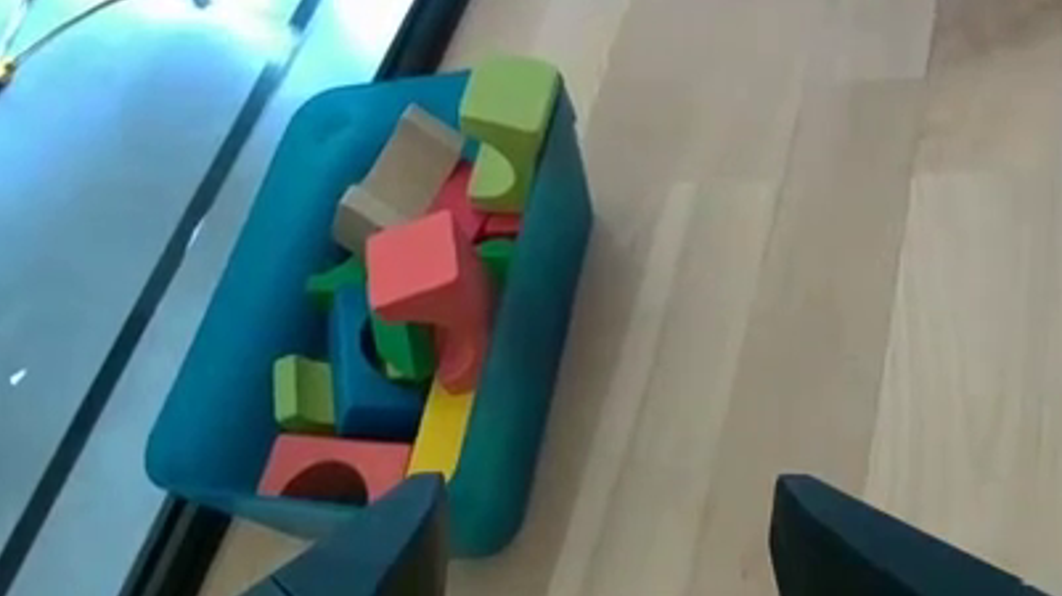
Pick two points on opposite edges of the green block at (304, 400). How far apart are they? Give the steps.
Actual size ≈ 2.9 cm
Edge pixels: (304, 358), (304, 430)
Size in the image = 430 − 358 = 72 px
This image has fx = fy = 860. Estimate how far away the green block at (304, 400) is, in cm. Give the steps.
Depth = focal length × actual size ÷ size in the image = 860 × 2.9 ÷ 72 = 34.6 cm
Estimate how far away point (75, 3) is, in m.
2.753
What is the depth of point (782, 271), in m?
0.322
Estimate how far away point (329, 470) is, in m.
0.315
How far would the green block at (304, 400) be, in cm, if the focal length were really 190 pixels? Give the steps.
Depth = focal length × actual size ÷ size in the image = 190 × 2.9 ÷ 72 = 7.7 cm
